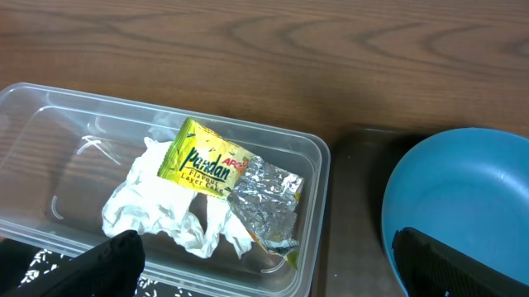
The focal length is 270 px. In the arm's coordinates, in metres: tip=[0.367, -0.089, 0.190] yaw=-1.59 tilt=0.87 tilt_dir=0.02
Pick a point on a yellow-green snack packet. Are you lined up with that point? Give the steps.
Yellow-green snack packet: at (204, 164)
Going straight down, the gripper lands at: (270, 256)
Offset right in the picture ≈ -0.059 m
Offset up in the picture ≈ 0.076 m
Picture right, in the arm's axes = (cos(yaw), sin(yaw)) = (cos(-1.59), sin(-1.59)) = (-0.019, -1.000)
Picture up, in the arm's axes = (-sin(yaw), cos(yaw)) = (1.000, -0.019)
Move = offset right × picture right + offset up × picture up = -0.059 × (-0.019, -1.000) + 0.076 × (1.000, -0.019) = (0.077, 0.058) m
Goal = tip + move = (0.367, -0.089) + (0.077, 0.058) = (0.444, -0.031) m
Distance to move = √(0.077² + 0.058²) = 0.096 m
Lined up (within 0.02 m)? 0.096 ≥ 0.02, so no
